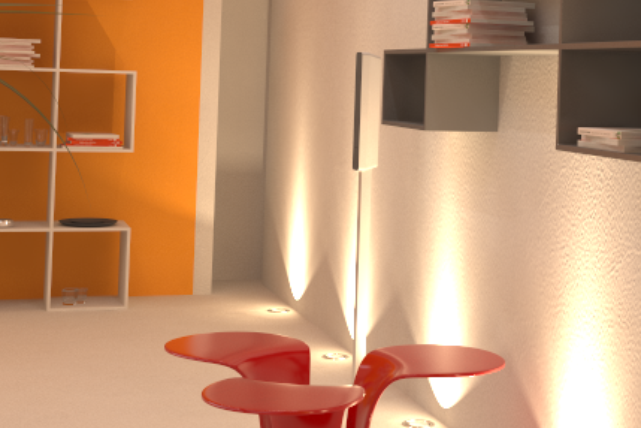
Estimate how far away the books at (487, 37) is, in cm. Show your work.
Edges: (432, 37), (526, 38)
True size ≈ 29.0 cm
Size in pixels = √((526 - 432)² + (38 - 37)²) = 94 px
Focal length ≈ 1330 px
Depth = focal length × true size / size in pixels = 1330 × 29.0 / 94 = 410.3 cm
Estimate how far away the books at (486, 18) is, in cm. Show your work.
Edges: (434, 15), (527, 19)
True size ≈ 28.7 cm
Size in pixels = √((527 - 434)² + (19 - 15)²) = 93 px
Depth = focal length × true size / size in pixels = 1330 × 28.7 / 93 = 410.4 cm
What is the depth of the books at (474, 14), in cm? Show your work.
Edges: (432, 13), (527, 16)
True size ≈ 29.1 cm
Size in pixels = √((527 - 432)² + (16 - 13)²) = 95 px
Depth = focal length × true size / size in pixels = 1330 × 29.1 / 95 = 407.4 cm
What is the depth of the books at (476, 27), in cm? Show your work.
Edges: (431, 27), (534, 27)
True size ≈ 31.7 cm
Size in pixels = 534 - 431 = 103 px
Depth = focal length × true size / size in pixels = 1330 × 31.7 / 103 = 409.3 cm
